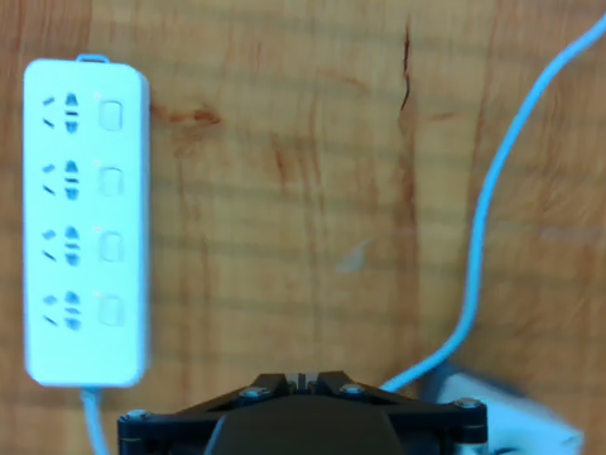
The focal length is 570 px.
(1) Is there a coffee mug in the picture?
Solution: No, there isn't.
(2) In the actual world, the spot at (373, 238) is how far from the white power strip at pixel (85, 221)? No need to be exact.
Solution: 20 centimeters
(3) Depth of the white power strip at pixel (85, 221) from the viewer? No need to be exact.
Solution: 37 centimeters
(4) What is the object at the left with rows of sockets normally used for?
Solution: Plugging in several electrical devices.
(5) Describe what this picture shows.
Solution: A white power strip and a pale cable lie on a brown wooden surface, with a black gripper and part of a blurry pale object at the bottom edge.
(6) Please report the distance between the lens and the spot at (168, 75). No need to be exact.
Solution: 40 centimeters
